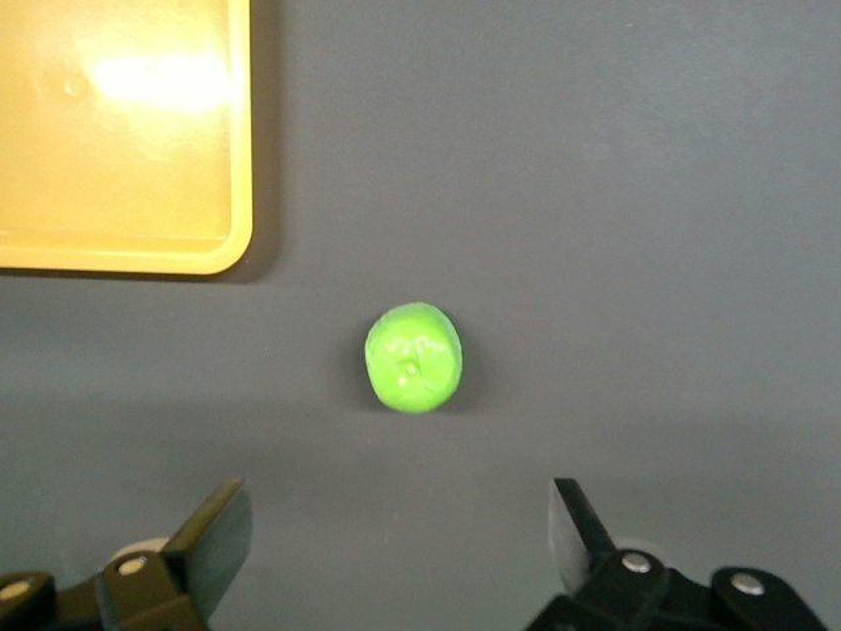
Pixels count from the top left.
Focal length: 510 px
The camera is 0.394 m above the table.
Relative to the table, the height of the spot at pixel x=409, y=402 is 0.060 m.
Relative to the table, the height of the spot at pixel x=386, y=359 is 0.066 m.
